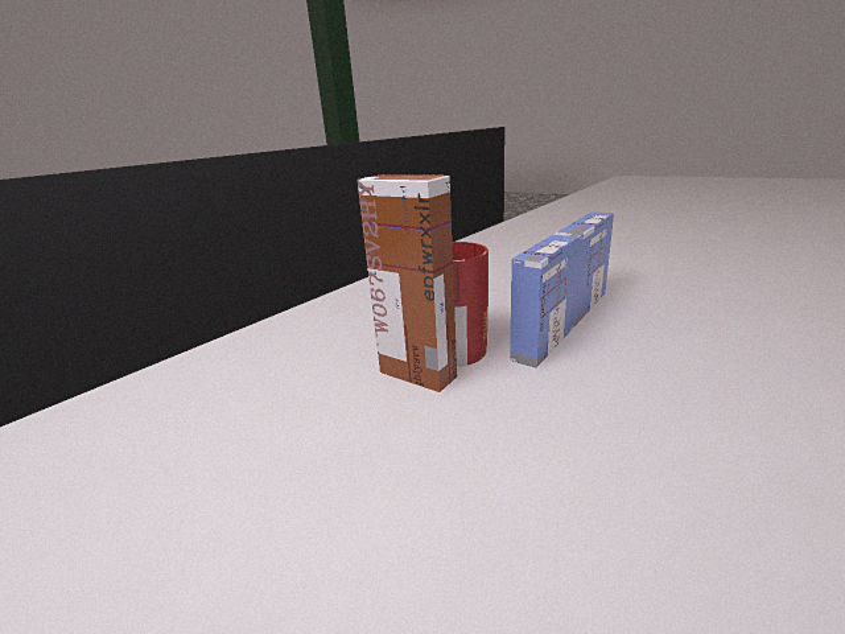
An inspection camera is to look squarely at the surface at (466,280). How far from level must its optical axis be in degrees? 0
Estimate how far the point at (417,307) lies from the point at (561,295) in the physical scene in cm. 11.1
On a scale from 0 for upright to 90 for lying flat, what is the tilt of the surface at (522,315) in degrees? 0
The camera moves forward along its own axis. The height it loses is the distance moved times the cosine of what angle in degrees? 66
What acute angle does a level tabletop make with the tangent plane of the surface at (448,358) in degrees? 90
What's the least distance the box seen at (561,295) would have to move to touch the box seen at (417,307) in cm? 4.2
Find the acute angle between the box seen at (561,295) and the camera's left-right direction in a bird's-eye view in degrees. 54
